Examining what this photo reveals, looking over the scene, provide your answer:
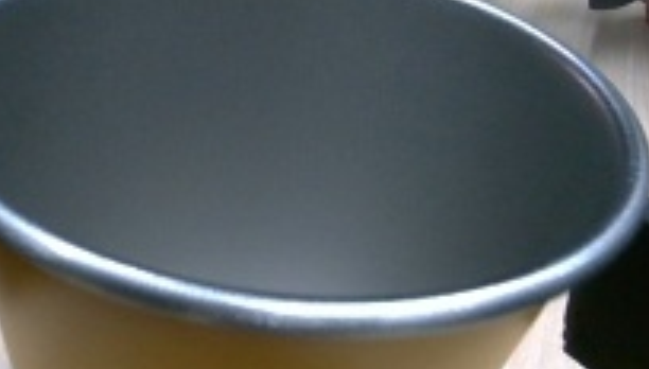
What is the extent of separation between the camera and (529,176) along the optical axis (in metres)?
0.102

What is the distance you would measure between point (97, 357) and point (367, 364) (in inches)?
0.96

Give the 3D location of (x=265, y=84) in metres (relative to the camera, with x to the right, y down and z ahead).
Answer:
(-0.011, -0.019, 0.129)

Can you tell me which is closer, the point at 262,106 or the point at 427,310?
the point at 427,310

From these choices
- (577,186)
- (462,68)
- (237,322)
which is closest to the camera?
(237,322)

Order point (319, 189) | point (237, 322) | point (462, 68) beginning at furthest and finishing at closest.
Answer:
1. point (319, 189)
2. point (462, 68)
3. point (237, 322)

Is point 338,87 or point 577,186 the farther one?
point 338,87

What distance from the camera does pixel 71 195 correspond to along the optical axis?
0.115 m

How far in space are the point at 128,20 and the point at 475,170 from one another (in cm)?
6.2

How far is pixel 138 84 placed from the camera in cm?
12.0

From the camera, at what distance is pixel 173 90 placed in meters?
0.125

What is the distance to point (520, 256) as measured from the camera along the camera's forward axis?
9.9cm

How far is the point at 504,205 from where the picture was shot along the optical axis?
10.6cm

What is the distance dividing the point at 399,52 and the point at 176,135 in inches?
1.69

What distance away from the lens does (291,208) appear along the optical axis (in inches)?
5.47

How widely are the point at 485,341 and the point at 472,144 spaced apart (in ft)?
0.173

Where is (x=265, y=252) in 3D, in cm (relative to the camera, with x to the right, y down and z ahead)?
(-1.3, 1.4, 14.3)

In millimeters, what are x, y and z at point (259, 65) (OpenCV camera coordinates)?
(-12, -22, 127)

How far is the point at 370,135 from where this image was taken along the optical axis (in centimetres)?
12.7

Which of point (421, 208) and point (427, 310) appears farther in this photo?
point (421, 208)

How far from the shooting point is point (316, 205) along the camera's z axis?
0.450 ft

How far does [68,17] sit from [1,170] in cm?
2.7
